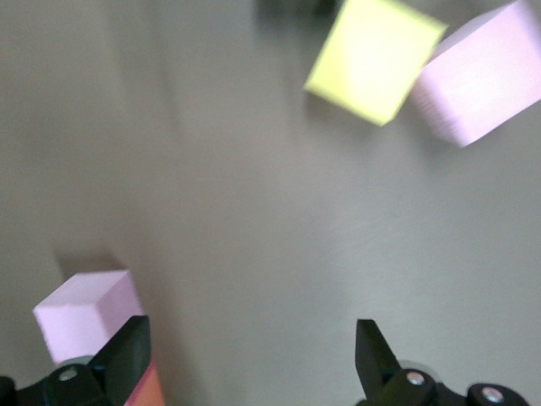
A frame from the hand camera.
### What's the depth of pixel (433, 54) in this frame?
around 9.0 inches

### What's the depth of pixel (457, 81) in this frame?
around 8.4 inches

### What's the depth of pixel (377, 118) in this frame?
around 9.0 inches

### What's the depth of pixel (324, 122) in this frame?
around 11.3 inches

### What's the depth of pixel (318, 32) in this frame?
around 10.5 inches

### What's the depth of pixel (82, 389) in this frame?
around 3.8 inches

